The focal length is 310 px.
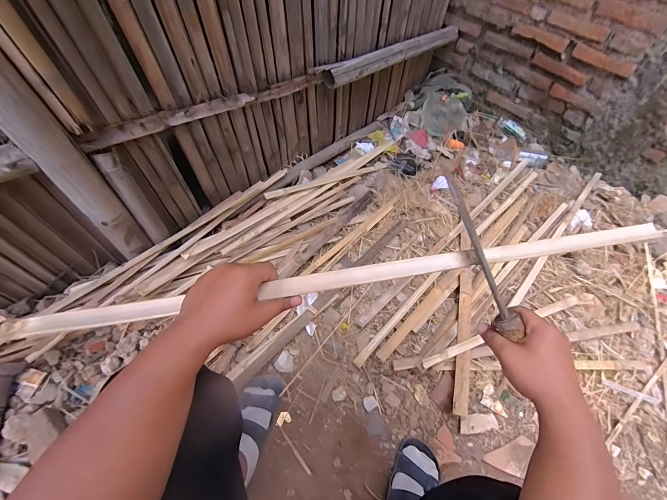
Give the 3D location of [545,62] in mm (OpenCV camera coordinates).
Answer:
(826, -726, 1181)

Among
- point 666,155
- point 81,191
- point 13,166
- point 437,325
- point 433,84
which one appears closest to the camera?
point 13,166

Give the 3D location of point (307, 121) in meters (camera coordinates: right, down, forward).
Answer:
(-0.088, -0.439, 1.070)

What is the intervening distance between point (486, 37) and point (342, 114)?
72.6cm

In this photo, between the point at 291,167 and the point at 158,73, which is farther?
the point at 291,167

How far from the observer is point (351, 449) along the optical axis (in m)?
0.715

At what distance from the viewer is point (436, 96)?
4.461ft

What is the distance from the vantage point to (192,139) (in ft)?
2.691

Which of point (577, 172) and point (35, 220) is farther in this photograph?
point (577, 172)

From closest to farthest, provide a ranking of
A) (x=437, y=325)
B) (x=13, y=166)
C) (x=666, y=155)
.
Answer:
(x=13, y=166), (x=437, y=325), (x=666, y=155)

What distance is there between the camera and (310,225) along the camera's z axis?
1.007 meters

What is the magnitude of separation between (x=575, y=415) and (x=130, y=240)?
36.60 inches

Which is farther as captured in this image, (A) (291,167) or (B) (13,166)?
(A) (291,167)

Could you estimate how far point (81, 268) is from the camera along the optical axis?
82.2 cm

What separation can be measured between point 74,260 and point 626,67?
5.811 ft

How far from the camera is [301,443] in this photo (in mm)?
715

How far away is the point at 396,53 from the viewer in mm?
1105

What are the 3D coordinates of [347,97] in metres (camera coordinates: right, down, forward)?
(0.054, -0.563, 1.151)

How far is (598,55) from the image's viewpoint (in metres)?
1.053

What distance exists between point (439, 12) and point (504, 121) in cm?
51.1

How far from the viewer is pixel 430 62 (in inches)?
56.58

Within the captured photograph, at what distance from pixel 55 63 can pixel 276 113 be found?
19.94 inches

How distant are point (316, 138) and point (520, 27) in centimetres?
90.3
